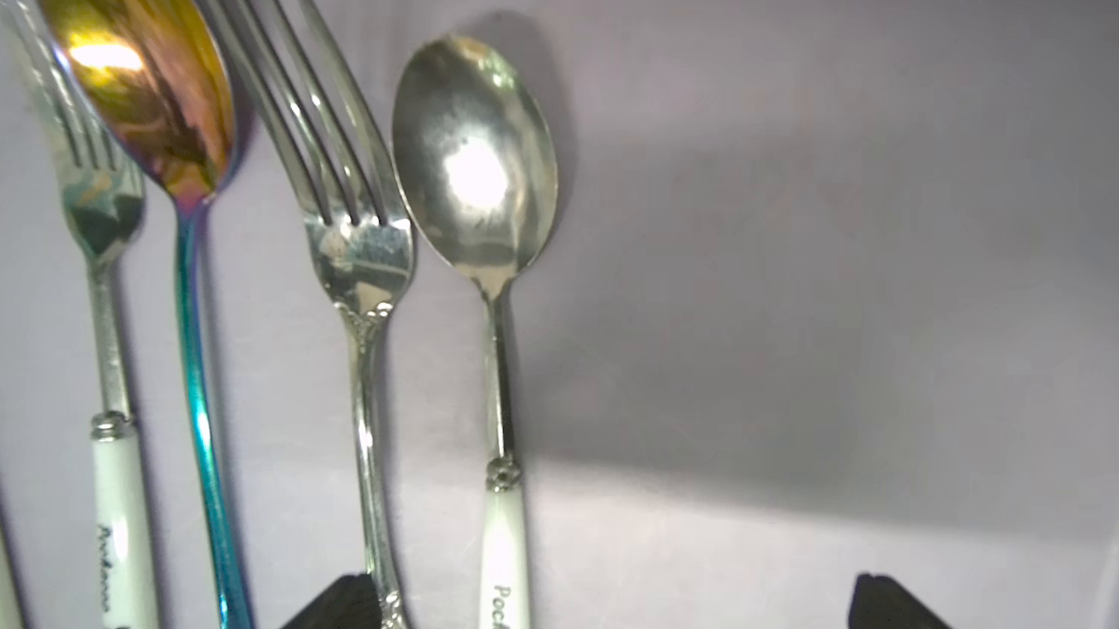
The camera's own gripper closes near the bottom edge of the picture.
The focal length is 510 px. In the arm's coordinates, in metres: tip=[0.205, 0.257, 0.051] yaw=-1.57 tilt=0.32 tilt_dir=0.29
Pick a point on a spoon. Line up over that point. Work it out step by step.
Spoon: at (469, 128)
Where the gripper would land: (627, 497)
Error right in the image ≈ -0.033 m
Error up in the image ≈ 0.084 m
Image right, in the arm's axes = (cos(yaw), sin(yaw)) = (cos(-1.57), sin(-1.57)) = (0.001, -1.000)
Image up, in the arm's axes = (-sin(yaw), cos(yaw)) = (1.000, 0.001)
Move = error right × image right + error up × image up = -0.033 × (0.001, -1.000) + 0.084 × (1.000, 0.001) = (0.084, 0.033) m
Target = tip + move = (0.205, 0.257) + (0.084, 0.033) = (0.289, 0.290) m
Length of the move = √(0.084² + 0.033²) = 0.090 m
Lined up before moving (within 0.02 m)? 0.090 ≥ 0.02, so no
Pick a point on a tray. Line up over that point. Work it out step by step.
Tray: at (949, 138)
Where the gripper would land: (627, 497)
Error right in the image ≈ 0.069 m
Error up in the image ≈ 0.084 m
Image right, in the arm's axes = (cos(yaw), sin(yaw)) = (cos(-1.57), sin(-1.57)) = (0.001, -1.000)
Image up, in the arm's axes = (-sin(yaw), cos(yaw)) = (1.000, 0.001)
Move = error right × image right + error up × image up = 0.069 × (0.001, -1.000) + 0.084 × (1.000, 0.001) = (0.084, -0.069) m
Target = tip + move = (0.205, 0.257) + (0.084, -0.069) = (0.289, 0.188) m
Length of the move = √(0.084² + (-0.069)²) = 0.109 m
Lined up before moving (within 0.02 m)? 0.109 ≥ 0.02, so no
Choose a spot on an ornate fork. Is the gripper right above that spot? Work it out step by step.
Ornate fork: at (354, 213)
Where the gripper would land: (627, 497)
Error right in the image ≈ -0.069 m
Error up in the image ≈ 0.068 m
Image right, in the arm's axes = (cos(yaw), sin(yaw)) = (cos(-1.57), sin(-1.57)) = (0.001, -1.000)
Image up, in the arm's axes = (-sin(yaw), cos(yaw)) = (1.000, 0.001)
Move = error right × image right + error up × image up = -0.069 × (0.001, -1.000) + 0.068 × (1.000, 0.001) = (0.068, 0.069) m
Target = tip + move = (0.205, 0.257) + (0.068, 0.069) = (0.273, 0.326) m
Length of the move = √(0.068² + 0.069²) = 0.097 m
Lined up (within 0.02 m)? 0.097 ≥ 0.02, so no
